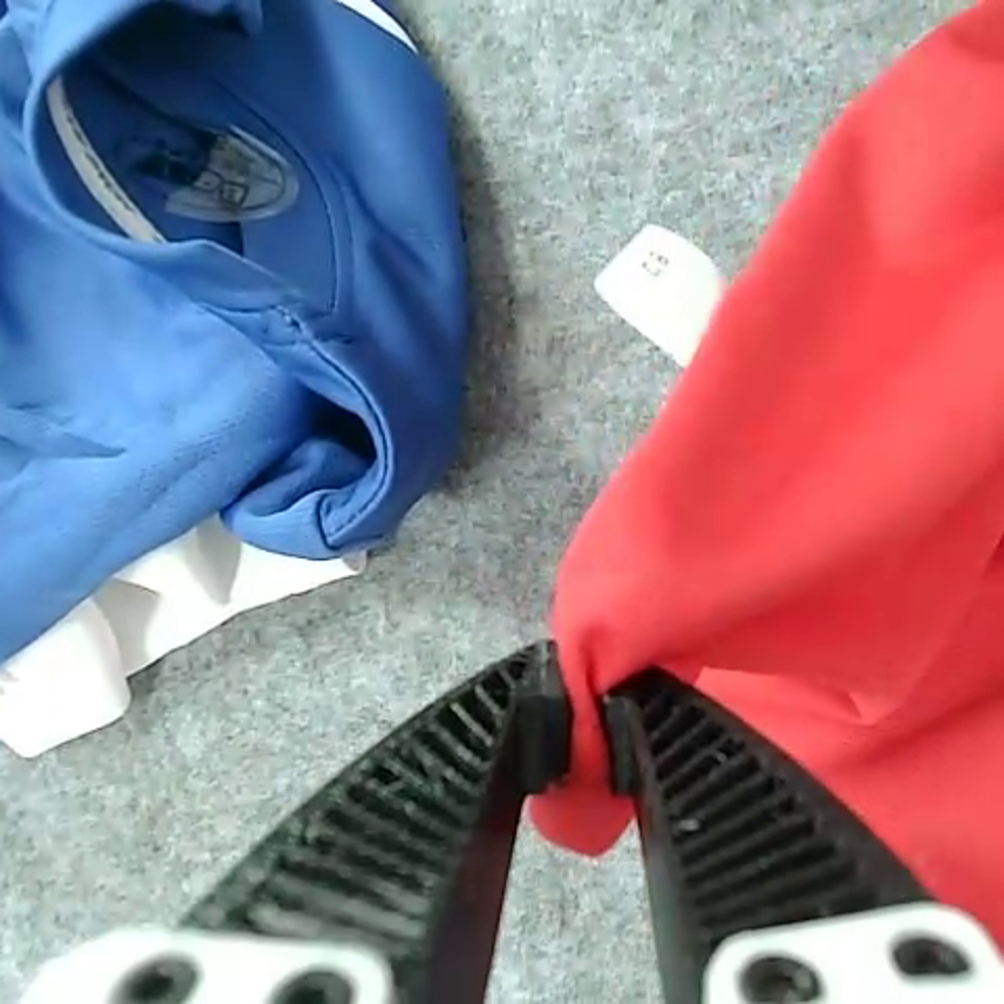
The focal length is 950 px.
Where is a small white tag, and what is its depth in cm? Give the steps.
Position in the image: (666, 281)
Edges: (636, 327), (699, 249)
Size in the image = √((699 - 636)² + (327 - 249)²) = 100 px
Real size ≈ 2.2 cm
Distance from the camera = focal length × real size / size in the image = 950 × 2.2 / 100 = 20.9 cm
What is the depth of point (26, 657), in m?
0.218
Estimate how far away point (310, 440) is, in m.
0.195
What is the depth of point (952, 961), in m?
0.073
